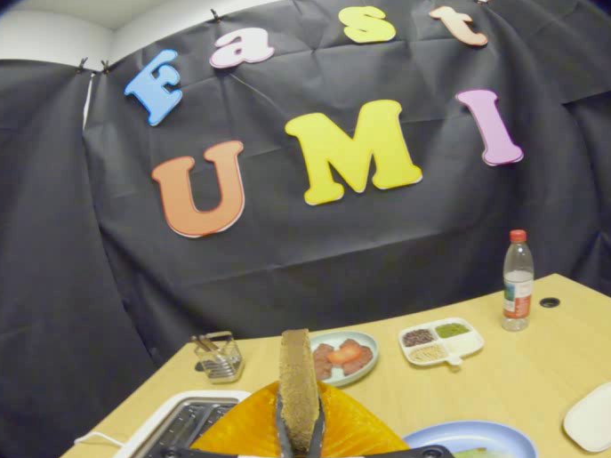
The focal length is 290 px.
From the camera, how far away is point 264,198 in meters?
0.848

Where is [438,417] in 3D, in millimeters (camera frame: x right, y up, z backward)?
(192, -304, -287)

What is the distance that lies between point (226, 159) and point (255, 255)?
35.8cm

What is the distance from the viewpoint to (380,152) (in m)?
0.818

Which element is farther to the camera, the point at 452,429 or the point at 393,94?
the point at 393,94

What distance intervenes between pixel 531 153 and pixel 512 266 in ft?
2.048

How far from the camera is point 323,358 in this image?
1.769ft

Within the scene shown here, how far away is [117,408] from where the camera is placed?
40.3 centimetres

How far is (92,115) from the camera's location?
814 millimetres

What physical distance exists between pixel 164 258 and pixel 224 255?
20.8cm

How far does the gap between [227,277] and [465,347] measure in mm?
685

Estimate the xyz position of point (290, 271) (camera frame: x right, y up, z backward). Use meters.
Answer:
(-0.045, -0.143, -0.834)

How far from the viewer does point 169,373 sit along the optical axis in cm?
58.6

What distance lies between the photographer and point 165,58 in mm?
855

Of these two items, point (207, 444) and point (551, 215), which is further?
point (551, 215)

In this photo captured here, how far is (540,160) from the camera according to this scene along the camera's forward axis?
2.385 feet

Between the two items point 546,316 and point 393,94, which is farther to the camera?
point 393,94

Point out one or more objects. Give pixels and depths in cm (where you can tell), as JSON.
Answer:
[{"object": "small wire holder", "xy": [218, 357]}, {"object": "water bottle", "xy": [518, 281]}, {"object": "divided condiment dish", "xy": [441, 341], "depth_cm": 48.8}, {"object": "empty white tray", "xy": [606, 415]}, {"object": "orange plate", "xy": [360, 430]}, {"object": "blue plate", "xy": [471, 437], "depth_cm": 21.0}]
